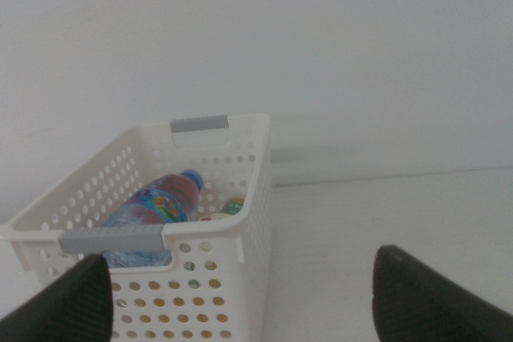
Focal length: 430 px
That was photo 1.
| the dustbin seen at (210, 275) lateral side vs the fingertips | left |
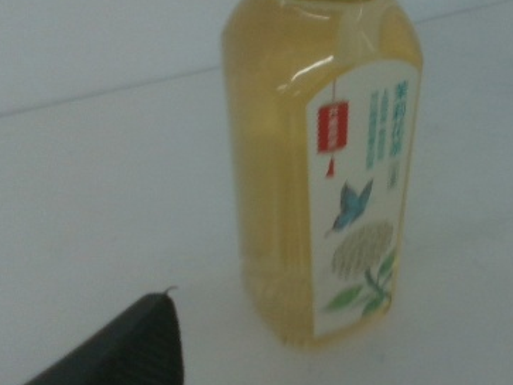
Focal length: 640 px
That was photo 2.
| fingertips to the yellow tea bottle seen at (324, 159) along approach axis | 9 centimetres |
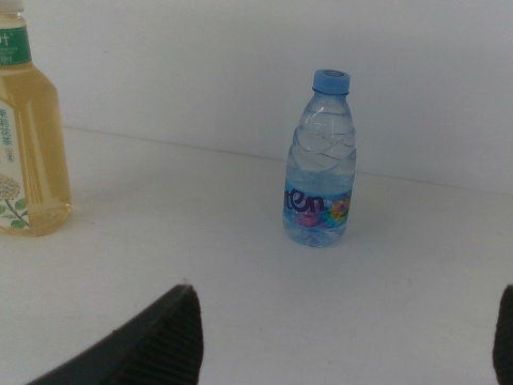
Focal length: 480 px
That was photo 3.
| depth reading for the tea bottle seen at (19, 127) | 38 centimetres |
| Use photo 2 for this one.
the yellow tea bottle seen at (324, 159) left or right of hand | left |
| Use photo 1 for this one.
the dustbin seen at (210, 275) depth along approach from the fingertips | 15 centimetres |
